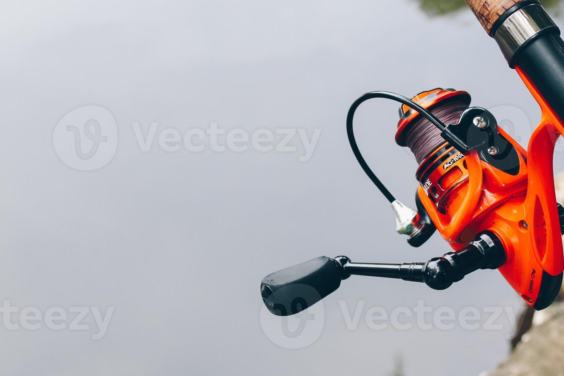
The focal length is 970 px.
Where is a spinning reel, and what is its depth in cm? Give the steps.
Position in the image: (454, 206)
Opposite edges: (261, 283), (550, 169)
Apparent size = sqrt((550 - 261)^2 + (283 - 169)^2) = 311 px
Actual size: about 15.1 cm
Depth = focal length * actual size / apparent size = 970 * 15.1 / 311 = 47.1 cm
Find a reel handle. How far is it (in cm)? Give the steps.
Position in the image: (338, 269)
Opposite edges: (262, 292), (505, 253)
Apparent size = sqrt((505 - 262)^2 + (292 - 253)^2) = 246 px
Actual size: about 11.6 cm
Depth = focal length * actual size / apparent size = 970 * 11.6 / 246 = 45.7 cm
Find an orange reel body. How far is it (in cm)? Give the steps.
Position in the image: (496, 201)
Opposite edges: (413, 98), (560, 283)
Apparent size = sqrt((560 - 413)^2 + (283 - 98)^2) = 236 px
Actual size: about 11.5 cm
Depth = focal length * actual size / apparent size = 970 * 11.5 / 236 = 47.3 cm
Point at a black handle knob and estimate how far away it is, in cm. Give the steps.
Position in the image: (301, 286)
Opposite edges: (262, 302), (348, 259)
Apparent size = sqrt((348 - 262)^2 + (302 - 259)^2) = 96 px
Actual size: about 4.5 cm
Depth = focal length * actual size / apparent size = 970 * 4.5 / 96 = 45.5 cm
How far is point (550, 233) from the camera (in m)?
0.46
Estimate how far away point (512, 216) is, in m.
0.47
